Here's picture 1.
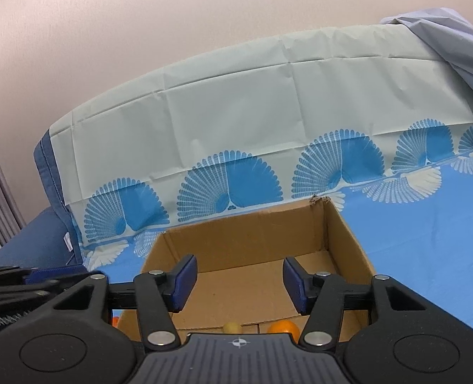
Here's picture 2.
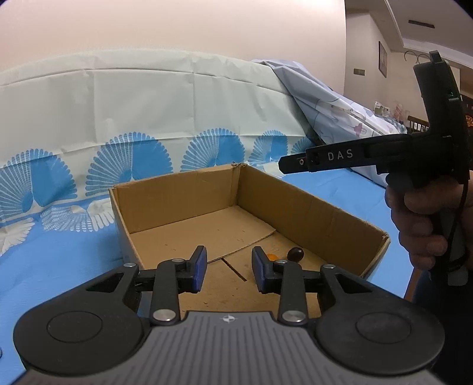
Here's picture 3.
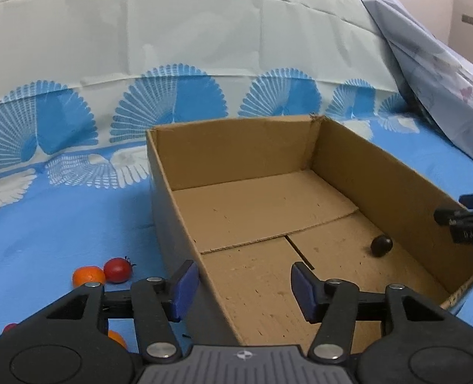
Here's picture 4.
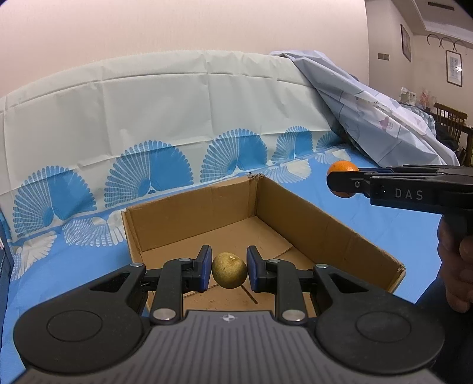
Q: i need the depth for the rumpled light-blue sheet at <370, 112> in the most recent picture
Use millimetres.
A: around 758mm
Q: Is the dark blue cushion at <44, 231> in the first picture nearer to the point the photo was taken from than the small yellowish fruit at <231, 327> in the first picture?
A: nope
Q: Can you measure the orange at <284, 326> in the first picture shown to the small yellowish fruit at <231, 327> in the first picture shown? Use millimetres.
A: around 75mm
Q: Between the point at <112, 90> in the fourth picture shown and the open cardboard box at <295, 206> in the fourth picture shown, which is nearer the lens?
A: the open cardboard box at <295, 206> in the fourth picture shown
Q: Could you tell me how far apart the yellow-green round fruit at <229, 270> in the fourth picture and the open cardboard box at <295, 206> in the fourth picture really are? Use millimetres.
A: around 281mm
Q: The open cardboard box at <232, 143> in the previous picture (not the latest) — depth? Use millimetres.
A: around 402mm
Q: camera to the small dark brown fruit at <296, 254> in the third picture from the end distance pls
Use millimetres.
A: around 333mm
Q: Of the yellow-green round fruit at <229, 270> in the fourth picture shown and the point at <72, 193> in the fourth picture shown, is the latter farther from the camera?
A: yep
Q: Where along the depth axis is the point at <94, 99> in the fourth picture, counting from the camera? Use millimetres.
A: around 454mm
